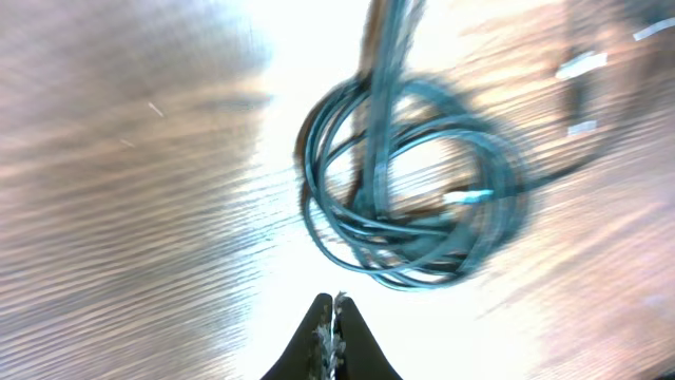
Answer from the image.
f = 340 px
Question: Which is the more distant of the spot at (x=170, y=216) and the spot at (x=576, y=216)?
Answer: the spot at (x=576, y=216)

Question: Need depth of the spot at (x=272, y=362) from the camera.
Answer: 0.208 m

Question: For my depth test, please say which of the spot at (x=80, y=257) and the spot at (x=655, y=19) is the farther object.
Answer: the spot at (x=655, y=19)

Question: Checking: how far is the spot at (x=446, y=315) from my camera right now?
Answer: 0.231 m

